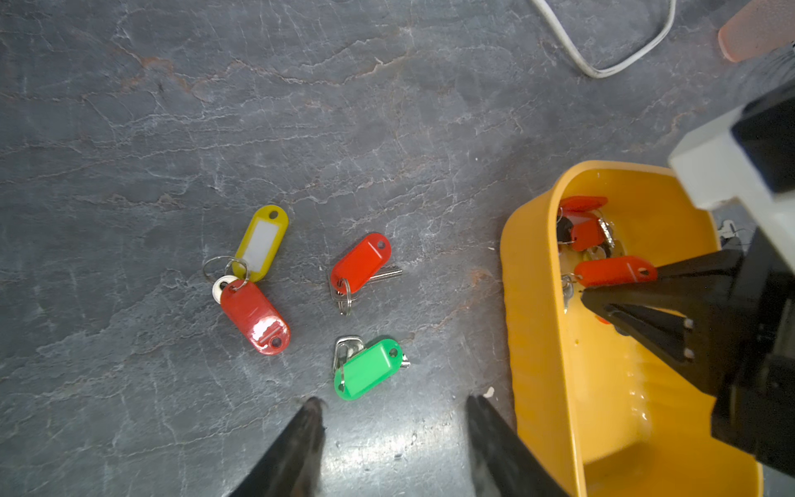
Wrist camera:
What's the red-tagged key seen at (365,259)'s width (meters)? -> roughly 0.022m
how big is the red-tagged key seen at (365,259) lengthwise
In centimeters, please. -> 4.8cm end to end.
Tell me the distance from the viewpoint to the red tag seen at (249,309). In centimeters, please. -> 16.5cm from the camera.
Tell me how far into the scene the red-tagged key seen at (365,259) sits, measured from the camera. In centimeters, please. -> That's 19.4cm.
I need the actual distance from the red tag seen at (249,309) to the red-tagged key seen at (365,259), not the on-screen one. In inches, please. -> Just about 3.0in.
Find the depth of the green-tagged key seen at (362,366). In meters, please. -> Roughly 0.183m from the viewpoint.
